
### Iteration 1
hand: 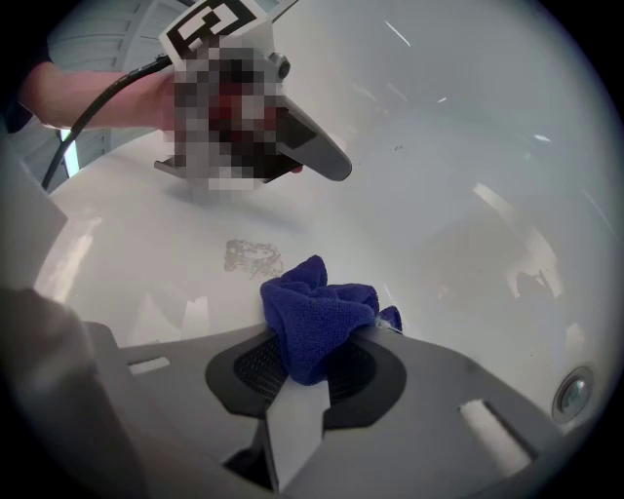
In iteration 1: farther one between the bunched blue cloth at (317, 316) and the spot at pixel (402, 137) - the spot at pixel (402, 137)

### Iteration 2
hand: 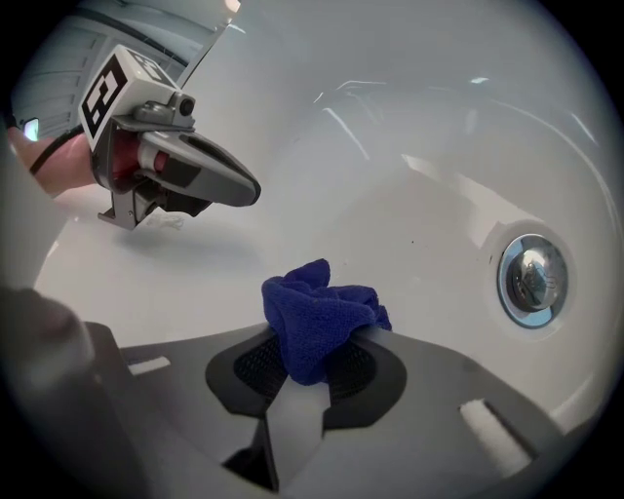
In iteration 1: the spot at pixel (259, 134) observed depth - 0.09m

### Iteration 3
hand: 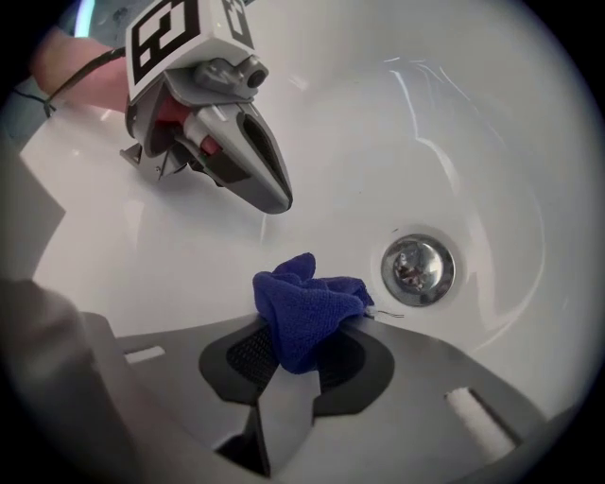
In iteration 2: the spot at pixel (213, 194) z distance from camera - 0.09m
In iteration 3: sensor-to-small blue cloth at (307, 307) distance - 0.07m
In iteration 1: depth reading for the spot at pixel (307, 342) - 0.08m
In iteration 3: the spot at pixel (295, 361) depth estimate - 0.07m
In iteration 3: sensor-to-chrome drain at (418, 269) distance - 0.10m
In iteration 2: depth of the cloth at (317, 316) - 0.08m
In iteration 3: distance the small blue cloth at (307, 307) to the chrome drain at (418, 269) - 0.10m
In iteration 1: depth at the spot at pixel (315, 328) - 0.08m
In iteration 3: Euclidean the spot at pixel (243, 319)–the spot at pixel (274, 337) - 0.02m
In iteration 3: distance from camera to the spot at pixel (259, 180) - 0.10m
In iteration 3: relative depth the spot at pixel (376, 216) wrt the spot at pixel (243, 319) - 0.06m
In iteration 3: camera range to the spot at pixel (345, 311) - 0.07m
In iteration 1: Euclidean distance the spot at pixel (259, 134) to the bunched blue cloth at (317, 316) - 0.13m
